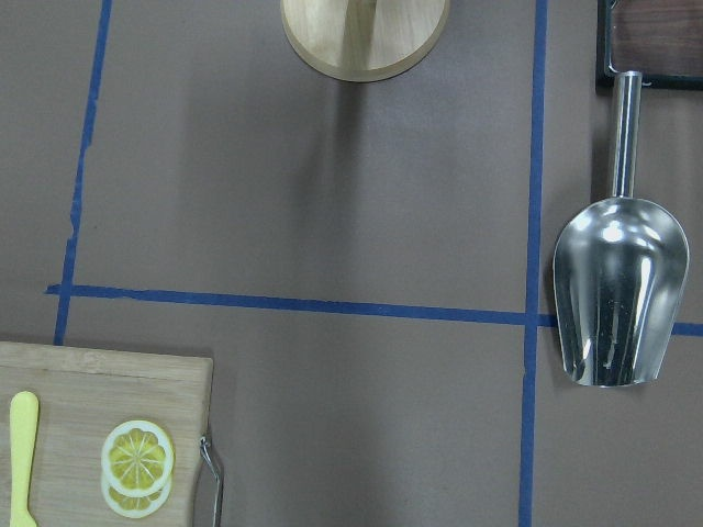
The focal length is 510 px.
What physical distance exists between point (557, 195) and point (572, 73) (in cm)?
11.0

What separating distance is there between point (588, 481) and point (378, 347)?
193 millimetres

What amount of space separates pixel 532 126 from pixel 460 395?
0.235 m

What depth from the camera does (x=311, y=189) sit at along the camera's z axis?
442 millimetres

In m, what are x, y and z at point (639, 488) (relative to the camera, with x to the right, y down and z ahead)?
(0.223, 0.176, 0.394)

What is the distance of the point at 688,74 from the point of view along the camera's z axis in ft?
1.357

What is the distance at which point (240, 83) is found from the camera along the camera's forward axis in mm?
458

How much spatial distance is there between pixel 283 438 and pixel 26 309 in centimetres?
25.5

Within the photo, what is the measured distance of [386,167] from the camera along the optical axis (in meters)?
0.439

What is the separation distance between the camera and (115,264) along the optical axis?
0.447 meters

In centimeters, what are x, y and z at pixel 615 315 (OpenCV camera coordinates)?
(19.7, 4.0, 38.0)

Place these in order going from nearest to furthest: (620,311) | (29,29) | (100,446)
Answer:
1. (620,311)
2. (100,446)
3. (29,29)

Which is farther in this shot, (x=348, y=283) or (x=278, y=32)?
(x=278, y=32)

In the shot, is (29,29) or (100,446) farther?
(29,29)

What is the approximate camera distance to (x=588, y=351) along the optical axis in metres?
0.387

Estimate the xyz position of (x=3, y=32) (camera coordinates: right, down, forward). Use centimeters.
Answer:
(-33.4, -22.0, 48.3)

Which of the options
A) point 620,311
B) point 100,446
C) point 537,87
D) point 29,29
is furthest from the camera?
point 29,29

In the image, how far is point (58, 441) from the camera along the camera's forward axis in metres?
0.414

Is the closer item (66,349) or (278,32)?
(66,349)

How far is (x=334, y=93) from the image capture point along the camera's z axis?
1.478 feet

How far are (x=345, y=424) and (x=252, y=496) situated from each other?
0.315 feet

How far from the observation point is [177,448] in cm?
40.5

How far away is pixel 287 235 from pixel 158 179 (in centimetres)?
12.8
